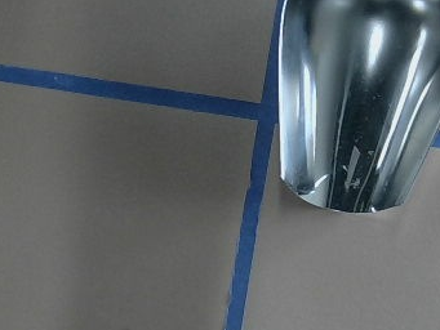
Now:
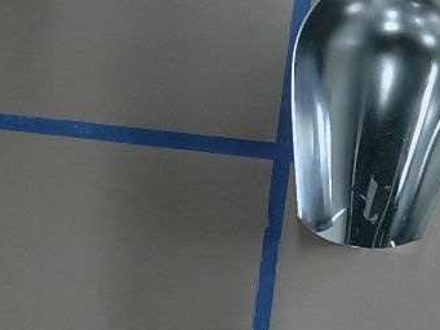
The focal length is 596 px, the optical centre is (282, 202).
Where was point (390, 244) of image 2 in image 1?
[371, 209]
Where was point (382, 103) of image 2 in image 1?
[369, 67]
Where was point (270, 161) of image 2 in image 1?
[254, 122]
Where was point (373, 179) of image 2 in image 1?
[357, 144]
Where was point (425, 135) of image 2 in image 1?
[410, 102]
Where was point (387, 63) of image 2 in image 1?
[376, 27]
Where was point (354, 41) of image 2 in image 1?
[343, 3]
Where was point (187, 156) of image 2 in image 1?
[170, 113]
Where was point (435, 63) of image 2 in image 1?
[424, 29]
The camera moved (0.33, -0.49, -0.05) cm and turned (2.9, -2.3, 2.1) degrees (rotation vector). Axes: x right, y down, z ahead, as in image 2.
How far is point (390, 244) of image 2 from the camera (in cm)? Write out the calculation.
Same point in image 1: (371, 209)
Lens distortion: small
Corrected for the turn = (371, 209) rotated by (-2.9, 2.3, -2.1) degrees = (397, 236)
Disparity in y = 236 - 244 = -8 px, too small to triangulate
Estimated depth ~ 32.3 cm
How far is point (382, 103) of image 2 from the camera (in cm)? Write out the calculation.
Same point in image 1: (369, 67)
Lens distortion: small
Corrected for the turn = (369, 67) rotated by (-2.9, 2.3, -2.1) degrees = (388, 94)
Disparity in y = 94 - 103 = -9 px, too small to triangulate
Estimated depth ~ 31.4 cm
